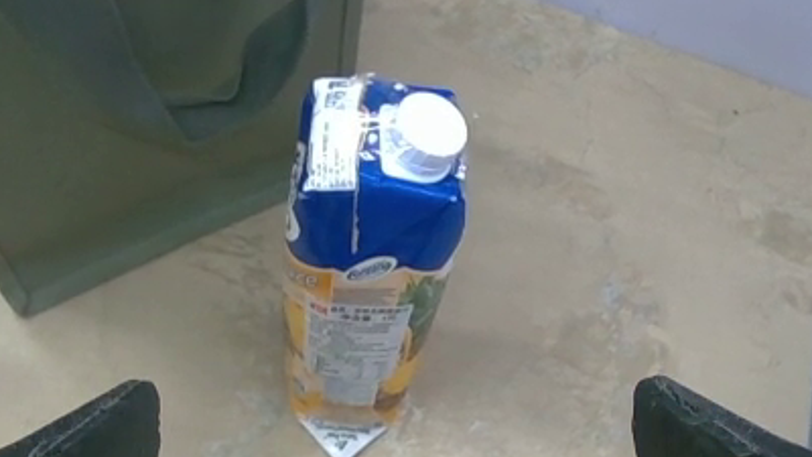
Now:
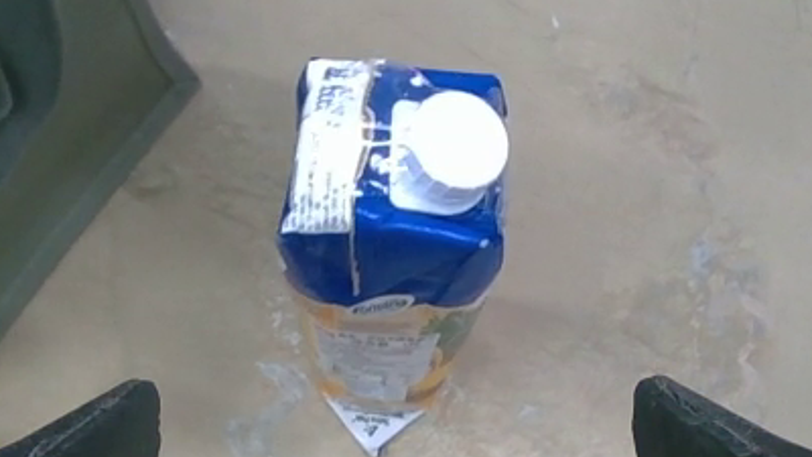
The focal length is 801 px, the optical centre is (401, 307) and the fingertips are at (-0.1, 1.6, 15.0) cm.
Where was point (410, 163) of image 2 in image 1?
[397, 140]
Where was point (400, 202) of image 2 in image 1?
[389, 171]
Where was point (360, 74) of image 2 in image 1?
[356, 83]
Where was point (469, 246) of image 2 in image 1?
[443, 202]
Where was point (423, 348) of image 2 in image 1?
[398, 324]
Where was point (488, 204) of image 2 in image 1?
[453, 175]
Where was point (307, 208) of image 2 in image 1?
[322, 172]
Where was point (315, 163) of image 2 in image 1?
[327, 140]
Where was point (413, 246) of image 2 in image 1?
[399, 206]
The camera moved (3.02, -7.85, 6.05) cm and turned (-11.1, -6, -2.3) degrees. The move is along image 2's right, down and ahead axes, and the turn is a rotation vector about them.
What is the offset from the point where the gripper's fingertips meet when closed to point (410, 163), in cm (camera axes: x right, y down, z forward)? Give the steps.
Match in image 1: (397, 140)
Lens distortion: small
Corrected for the turn = (397, 140) rotated by (11.1, 6, 2.3) degrees = (494, -31)
Disparity in y = -31 - 163 = -194 px
Pixels from centre = -31 - 307 = -338 px
Depth = (focal length * move down - pixels from centre * move ahead) / disparity = (801 * (-7.85) - (-338) * 6.05) / (-194) = (-6287.85 - (-2044.9)) / (-194) = -4242.95 / (-194) = 21.9 cm
Right of the camera = (x - centre x) * depth / focal length = (410 - 401) * 21.9 / 801 = 0.2 cm
Down from the camera = (y - centre y) * depth / focal length = (163 - 307) * 21.9 / 801 = -3.9 cm
Offset = (right, down, depth) - fingertips = (0.2, -3.9, 21.9) - (-0.1, 1.6, 15.0) = (0.3, -5.5, 6.9) cm
Between the fingers? no
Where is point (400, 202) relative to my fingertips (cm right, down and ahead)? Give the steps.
Match in image 1: (389, 171)
Lens distortion: small
Corrected for the turn = (389, 171) rotated by (11.1, 6, 2.3) degrees = (484, 4)
Disparity in y = 4 - 202 = -198 px
Pixels from centre = 4 - 307 = -303 px
Depth = (focal length * move down - pixels from centre * move ahead) / disparity = (801 * (-7.85) - (-303) * 6.05) / (-198) = (-6287.85 - (-1833.15)) / (-198) = -4454.7 / (-198) = 22.5 cm
Right of the camera = (x - centre x) * depth / focal length = (400 - 401) * 22.5 / 801 = 0.0 cm
Down from the camera = (y - centre y) * depth / focal length = (202 - 307) * 22.5 / 801 = -2.9 cm
Offset = (right, down, depth) - fingertips = (0.0, -2.9, 22.5) - (-0.1, 1.6, 15.0) = (0.1, -4.5, 7.5) cm
Between the fingers? no
